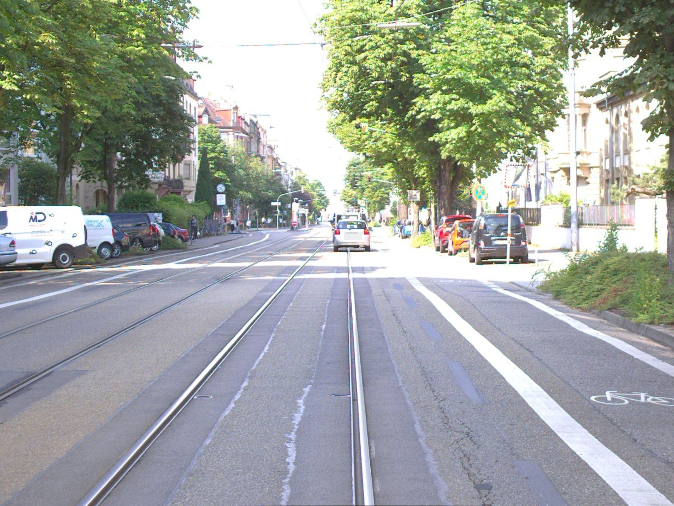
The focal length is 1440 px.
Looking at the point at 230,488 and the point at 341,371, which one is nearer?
the point at 230,488

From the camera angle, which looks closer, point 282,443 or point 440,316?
point 282,443

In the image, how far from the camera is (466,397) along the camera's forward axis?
41.9 feet

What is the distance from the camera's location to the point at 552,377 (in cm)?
1484

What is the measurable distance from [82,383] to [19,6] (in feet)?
59.7

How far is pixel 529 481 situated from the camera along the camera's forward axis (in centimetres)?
869

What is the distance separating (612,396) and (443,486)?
525 cm

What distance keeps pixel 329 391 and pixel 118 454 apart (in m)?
3.86

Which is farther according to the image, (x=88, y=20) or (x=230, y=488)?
(x=88, y=20)

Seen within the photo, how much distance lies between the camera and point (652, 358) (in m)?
17.6

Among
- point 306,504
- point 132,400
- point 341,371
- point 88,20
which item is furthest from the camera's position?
point 88,20

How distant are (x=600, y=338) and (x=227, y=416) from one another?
9340 mm

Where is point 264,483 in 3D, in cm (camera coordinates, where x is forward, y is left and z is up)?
(858, 43, -136)

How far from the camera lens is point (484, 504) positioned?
801cm

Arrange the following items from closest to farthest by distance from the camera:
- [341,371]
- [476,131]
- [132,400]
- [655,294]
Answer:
[132,400] < [341,371] < [655,294] < [476,131]

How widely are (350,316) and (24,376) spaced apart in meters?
9.26

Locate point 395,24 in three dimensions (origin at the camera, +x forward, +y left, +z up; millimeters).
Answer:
(65759, -2689, 10342)

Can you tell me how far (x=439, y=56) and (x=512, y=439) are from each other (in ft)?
187

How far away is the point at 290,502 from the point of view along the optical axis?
798 cm

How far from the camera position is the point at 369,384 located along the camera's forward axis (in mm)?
14187

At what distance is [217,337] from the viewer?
62.7ft

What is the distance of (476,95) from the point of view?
54379 millimetres

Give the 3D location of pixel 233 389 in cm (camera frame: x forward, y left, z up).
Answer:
(1348, 97, -127)
